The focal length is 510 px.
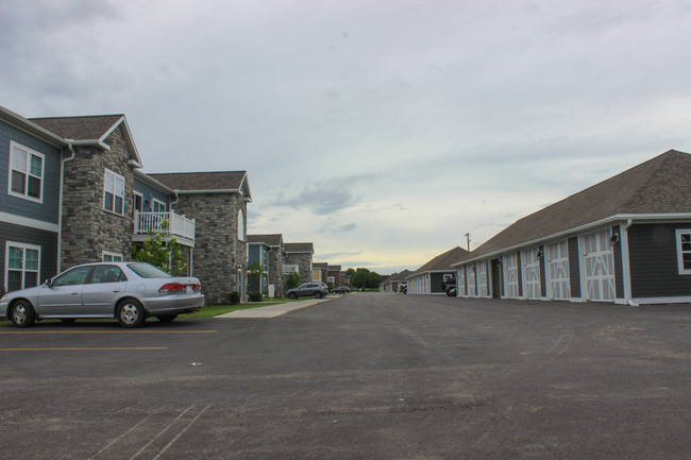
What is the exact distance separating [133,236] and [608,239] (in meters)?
19.5

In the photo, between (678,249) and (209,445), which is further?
(678,249)

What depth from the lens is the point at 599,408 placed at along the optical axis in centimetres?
438

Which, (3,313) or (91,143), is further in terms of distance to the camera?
(91,143)

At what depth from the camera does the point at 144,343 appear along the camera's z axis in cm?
934

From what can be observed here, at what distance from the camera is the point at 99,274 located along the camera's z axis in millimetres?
12312

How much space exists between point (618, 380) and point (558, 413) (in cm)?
158

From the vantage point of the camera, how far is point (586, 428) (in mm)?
3863

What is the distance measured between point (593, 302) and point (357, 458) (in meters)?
19.5

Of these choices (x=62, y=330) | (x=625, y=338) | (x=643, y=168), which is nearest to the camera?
(x=625, y=338)

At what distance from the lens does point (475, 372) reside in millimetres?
6109

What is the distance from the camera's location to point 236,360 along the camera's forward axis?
734cm

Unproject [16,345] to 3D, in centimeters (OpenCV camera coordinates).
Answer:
(-594, 209, 920)

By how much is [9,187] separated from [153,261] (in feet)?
18.2

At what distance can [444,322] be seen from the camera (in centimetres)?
1295

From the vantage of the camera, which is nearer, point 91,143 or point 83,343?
point 83,343

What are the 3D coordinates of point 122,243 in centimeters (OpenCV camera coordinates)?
(-914, 57, 2089)

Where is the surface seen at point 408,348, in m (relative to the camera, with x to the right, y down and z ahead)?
(1.02, 1.92, 8.20)

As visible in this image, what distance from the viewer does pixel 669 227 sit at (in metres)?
18.5

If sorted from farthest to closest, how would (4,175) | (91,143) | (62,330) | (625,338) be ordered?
(91,143) > (4,175) > (62,330) > (625,338)

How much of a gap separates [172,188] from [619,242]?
22705 millimetres

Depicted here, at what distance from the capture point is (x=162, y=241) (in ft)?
68.2

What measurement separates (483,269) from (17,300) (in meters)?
32.5
